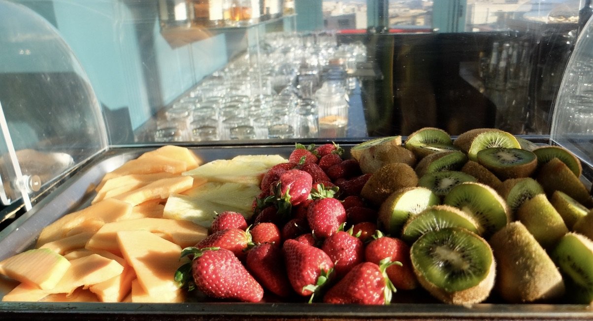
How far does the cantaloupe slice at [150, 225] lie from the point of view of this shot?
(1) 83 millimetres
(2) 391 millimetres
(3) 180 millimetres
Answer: (2)
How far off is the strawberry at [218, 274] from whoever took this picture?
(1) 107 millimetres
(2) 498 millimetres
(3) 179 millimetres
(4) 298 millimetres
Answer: (4)
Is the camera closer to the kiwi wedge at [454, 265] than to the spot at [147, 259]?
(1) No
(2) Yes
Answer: (2)
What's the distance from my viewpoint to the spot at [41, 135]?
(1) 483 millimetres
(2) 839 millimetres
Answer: (1)
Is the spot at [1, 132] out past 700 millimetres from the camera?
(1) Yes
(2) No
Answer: (2)
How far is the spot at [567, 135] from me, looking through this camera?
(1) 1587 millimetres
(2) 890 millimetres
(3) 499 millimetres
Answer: (3)
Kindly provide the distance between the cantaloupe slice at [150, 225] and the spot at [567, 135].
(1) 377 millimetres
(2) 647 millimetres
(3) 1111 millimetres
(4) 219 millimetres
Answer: (1)
